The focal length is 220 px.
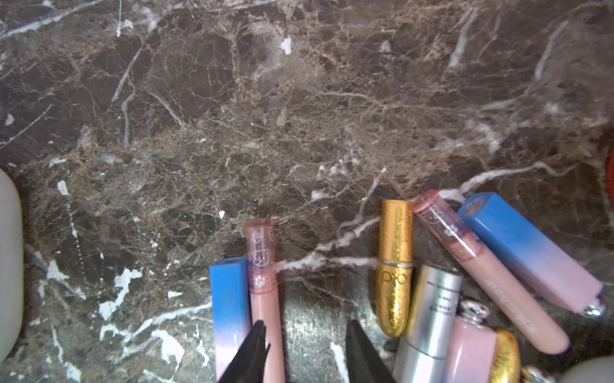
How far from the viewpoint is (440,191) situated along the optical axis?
141 millimetres

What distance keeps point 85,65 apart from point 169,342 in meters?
0.200

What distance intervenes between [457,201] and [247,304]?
146mm

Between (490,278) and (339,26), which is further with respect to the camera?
(339,26)

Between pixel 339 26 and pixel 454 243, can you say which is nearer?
pixel 454 243

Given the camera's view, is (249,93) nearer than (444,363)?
No

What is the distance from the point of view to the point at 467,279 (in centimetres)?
13.9

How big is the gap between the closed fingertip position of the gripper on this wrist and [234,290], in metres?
0.052

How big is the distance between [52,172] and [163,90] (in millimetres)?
101

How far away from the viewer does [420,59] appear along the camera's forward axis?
0.146 m

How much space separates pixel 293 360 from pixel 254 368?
0.091 m

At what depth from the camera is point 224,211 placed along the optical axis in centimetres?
14.9

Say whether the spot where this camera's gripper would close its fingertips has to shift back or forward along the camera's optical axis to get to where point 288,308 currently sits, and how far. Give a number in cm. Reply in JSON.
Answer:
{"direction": "forward", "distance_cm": 4.7}

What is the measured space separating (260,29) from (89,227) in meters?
0.181

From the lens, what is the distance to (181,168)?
153 mm

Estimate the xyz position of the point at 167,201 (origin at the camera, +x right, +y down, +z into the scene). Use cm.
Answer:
(-9.7, 0.6, 15.2)

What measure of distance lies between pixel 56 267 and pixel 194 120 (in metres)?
0.140

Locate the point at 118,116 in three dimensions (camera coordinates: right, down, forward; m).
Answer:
(-0.137, -0.052, 0.158)

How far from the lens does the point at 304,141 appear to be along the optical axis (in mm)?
148

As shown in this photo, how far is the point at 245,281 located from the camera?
0.431 feet

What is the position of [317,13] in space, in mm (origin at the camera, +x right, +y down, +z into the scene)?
(9, -118, 153)

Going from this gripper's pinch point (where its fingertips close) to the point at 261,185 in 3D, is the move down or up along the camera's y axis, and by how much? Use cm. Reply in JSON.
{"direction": "up", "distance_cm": 5.5}

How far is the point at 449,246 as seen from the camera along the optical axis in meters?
0.130

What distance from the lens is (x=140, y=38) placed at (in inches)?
6.33

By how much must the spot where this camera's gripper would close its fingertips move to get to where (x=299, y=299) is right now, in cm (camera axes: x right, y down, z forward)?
(-0.4, 1.6, 4.7)
